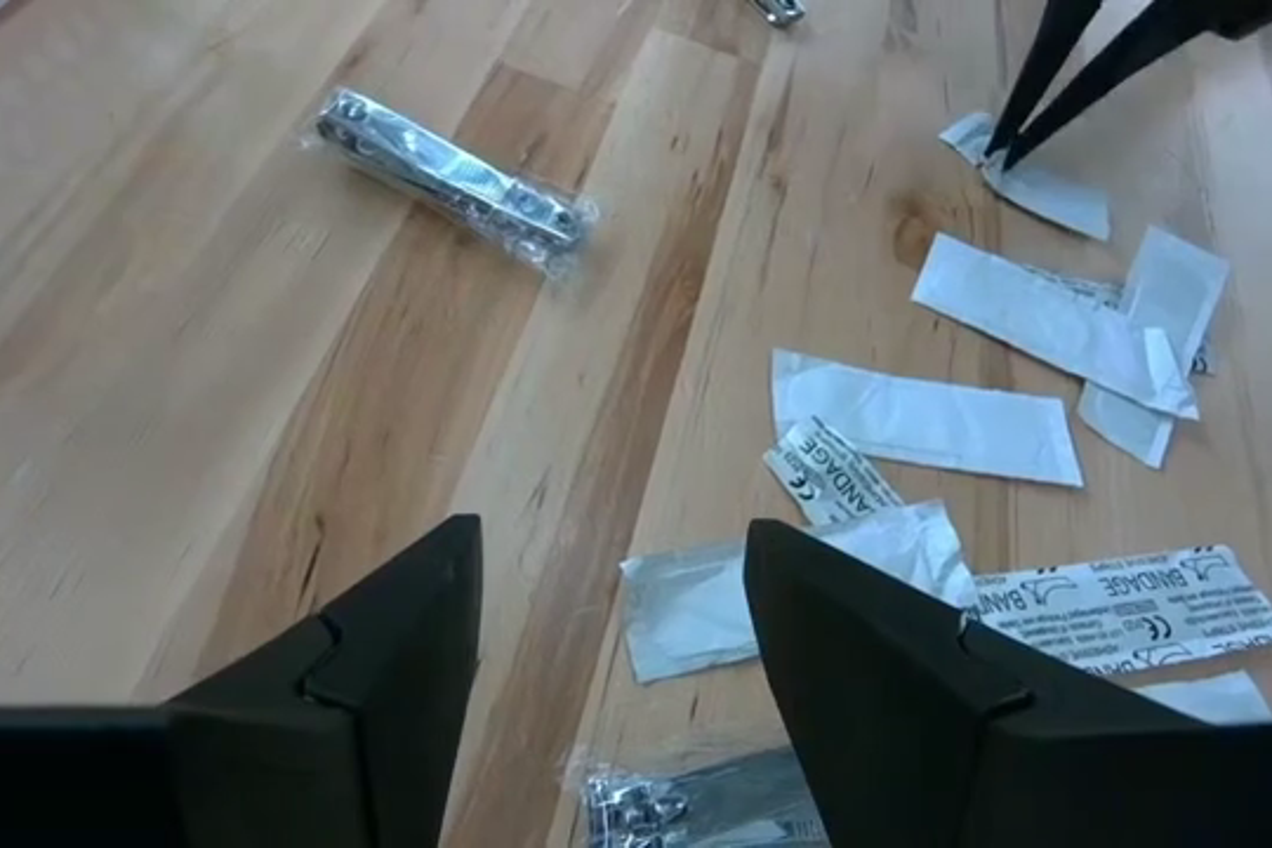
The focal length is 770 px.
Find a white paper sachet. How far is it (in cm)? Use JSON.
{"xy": [978, 290], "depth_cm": 24.0}
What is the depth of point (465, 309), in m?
0.21
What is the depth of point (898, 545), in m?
0.19
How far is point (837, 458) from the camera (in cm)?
20.2
